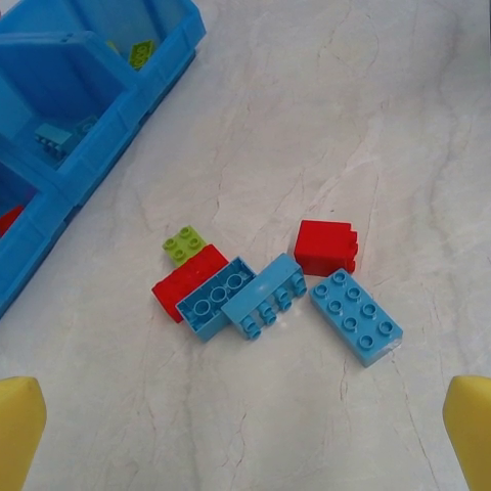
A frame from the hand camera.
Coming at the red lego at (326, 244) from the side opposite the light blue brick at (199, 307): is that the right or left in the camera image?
right

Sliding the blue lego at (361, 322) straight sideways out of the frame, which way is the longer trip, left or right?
left

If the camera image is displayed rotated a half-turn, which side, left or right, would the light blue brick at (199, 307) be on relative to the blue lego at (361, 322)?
right

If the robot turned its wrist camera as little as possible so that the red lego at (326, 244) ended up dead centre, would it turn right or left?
right

